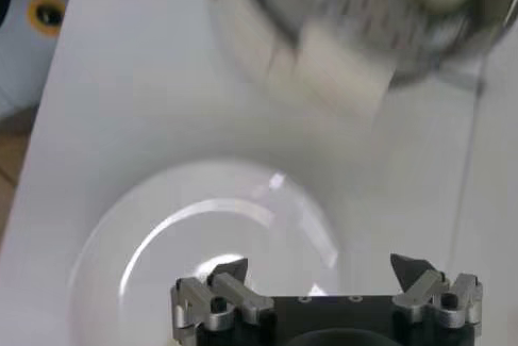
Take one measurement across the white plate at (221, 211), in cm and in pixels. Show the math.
Physical size ≈ 29.7 cm
Edges: (70, 316), (313, 201)
Size in the image = √((313 - 70)² + (316 - 201)²) = 269 px
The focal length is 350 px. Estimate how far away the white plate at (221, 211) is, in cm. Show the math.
Distance from the camera = focal length × physical size / size in the image = 350 × 29.7 / 269 = 38.6 cm
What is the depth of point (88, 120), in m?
0.376
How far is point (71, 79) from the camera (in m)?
0.370
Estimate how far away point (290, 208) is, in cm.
44.8
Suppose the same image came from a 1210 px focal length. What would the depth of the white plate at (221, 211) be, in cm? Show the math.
Distance from the camera = focal length × physical size / size in the image = 1210 × 29.7 / 269 = 133.6 cm
